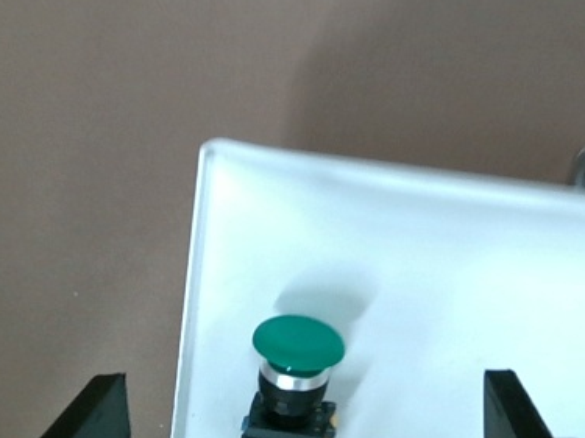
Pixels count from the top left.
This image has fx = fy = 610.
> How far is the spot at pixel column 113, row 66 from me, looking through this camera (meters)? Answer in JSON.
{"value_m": 0.333}
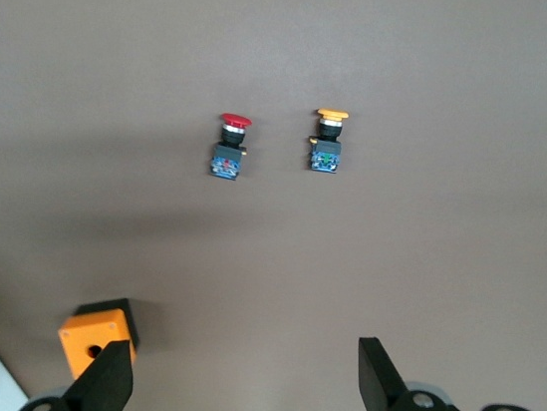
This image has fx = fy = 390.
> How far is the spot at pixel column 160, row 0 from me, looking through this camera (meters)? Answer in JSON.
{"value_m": 0.443}
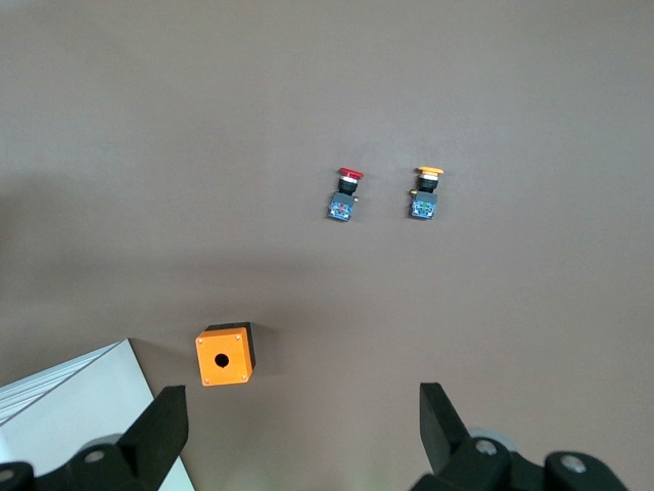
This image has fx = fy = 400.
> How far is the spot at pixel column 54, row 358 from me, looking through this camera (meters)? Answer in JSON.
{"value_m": 0.673}
